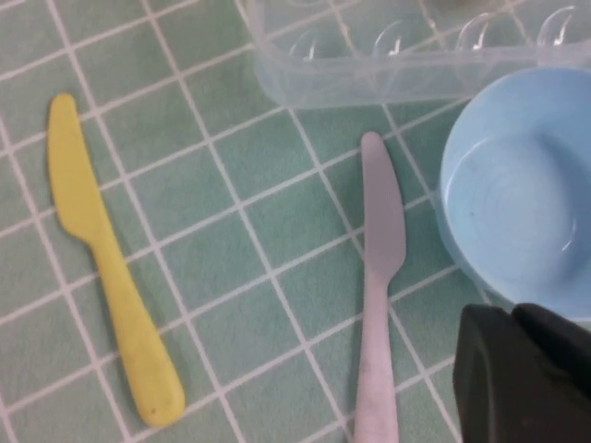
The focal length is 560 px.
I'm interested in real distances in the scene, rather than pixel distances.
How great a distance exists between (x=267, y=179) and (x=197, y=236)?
0.159 feet

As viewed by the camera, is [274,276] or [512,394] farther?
[274,276]

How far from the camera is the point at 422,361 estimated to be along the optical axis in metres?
0.286

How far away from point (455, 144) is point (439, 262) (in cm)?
6.5

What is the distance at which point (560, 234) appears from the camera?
0.992 ft

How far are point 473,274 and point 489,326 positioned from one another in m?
0.176

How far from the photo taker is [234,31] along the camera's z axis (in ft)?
1.054

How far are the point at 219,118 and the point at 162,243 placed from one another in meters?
0.075

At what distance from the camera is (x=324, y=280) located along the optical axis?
29.3 cm

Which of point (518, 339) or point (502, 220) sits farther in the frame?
point (502, 220)

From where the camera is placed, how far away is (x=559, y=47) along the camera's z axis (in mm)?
280

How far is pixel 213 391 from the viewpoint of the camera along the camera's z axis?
0.279 meters

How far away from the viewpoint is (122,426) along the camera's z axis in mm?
274

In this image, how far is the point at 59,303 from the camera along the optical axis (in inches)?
11.21

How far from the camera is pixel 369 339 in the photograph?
284 mm

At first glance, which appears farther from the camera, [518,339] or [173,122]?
[173,122]

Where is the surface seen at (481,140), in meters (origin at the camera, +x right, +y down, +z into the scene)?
(0.100, -0.047, 0.308)

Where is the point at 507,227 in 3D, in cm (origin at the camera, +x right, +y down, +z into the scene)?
(11.2, 0.0, 30.3)

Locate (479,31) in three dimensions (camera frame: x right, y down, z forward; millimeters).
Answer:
(104, -112, 324)

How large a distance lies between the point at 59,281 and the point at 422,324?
0.186 m

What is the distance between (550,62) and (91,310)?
26.0 cm
